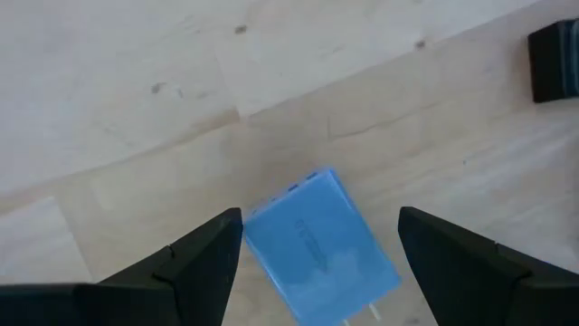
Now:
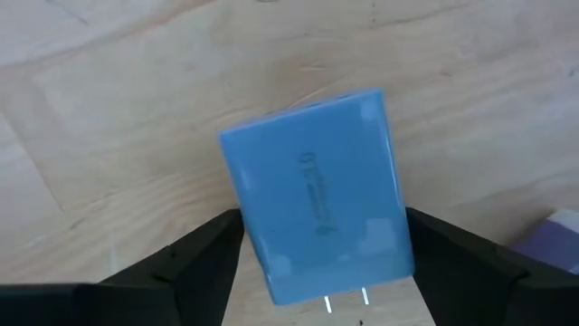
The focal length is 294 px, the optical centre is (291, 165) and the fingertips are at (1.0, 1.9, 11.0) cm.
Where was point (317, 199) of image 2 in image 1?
[314, 249]
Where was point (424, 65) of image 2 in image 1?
[371, 161]
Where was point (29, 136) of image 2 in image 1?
[78, 223]
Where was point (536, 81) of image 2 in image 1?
[445, 167]
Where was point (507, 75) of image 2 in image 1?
[426, 164]
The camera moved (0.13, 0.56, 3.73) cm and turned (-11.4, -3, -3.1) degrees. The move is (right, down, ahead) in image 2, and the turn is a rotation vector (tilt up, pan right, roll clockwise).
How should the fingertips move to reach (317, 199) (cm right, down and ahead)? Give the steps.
In image 1: (314, 249)
Lens distortion: small
Corrected for the turn = (314, 249) rotated by (11.4, 3, 3.1) degrees = (326, 190)
Shift in x = 326 − 317 = 9 px, too small to triangulate
Depth ≈ 8.2 cm
Right of the camera = (x − centre x) × depth / focal length = (317 − 291) × 8.2 / 294 = 0.7 cm
Down from the camera = (y − centre y) × depth / focal length = (199 − 165) × 8.2 / 294 = 0.9 cm
From the fingertips = (right, down, depth) − fingertips = (0.7, 0.9, 8.2) − (1.0, 1.9, 11.0) = (-0.3, -1.0, -2.8) cm
Between the fingers? no
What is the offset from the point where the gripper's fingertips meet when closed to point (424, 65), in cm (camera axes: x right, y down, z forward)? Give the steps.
In image 1: (371, 161)
Lens distortion: small
Corrected for the turn = (371, 161) rotated by (11.4, 3, 3.1) degrees = (391, 106)
Shift in y = 106 − 65 = 41 px
Pixels from centre = 106 − 165 = -59 px
Depth = (focal length × move down − pixels from centre × move ahead) / shift = (294 × 0.56 − (-59) × 3.73) / 41 = (164.64 − (-220.07)) / 41 = 384.71 / 41 = 9.4 cm
Right of the camera = (x − centre x) × depth / focal length = (424 − 291) × 9.4 / 294 = 4.3 cm
Down from the camera = (y − centre y) × depth / focal length = (65 − 165) × 9.4 / 294 = -3.2 cm
From the fingertips = (right, down, depth) − fingertips = (4.3, -3.2, 9.4) − (1.0, 1.9, 11.0) = (3.3, -5.1, -1.6) cm
Between the fingers? no
